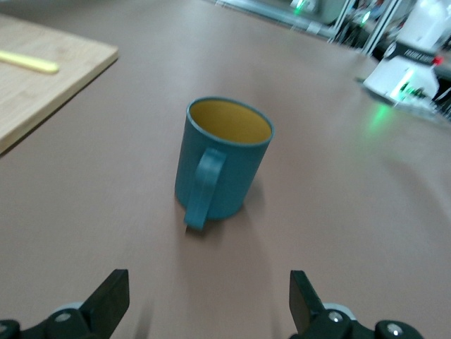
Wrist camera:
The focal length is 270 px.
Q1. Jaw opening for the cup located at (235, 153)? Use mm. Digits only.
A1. 71

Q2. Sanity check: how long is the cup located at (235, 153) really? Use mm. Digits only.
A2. 119

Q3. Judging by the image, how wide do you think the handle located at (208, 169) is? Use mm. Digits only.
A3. 17

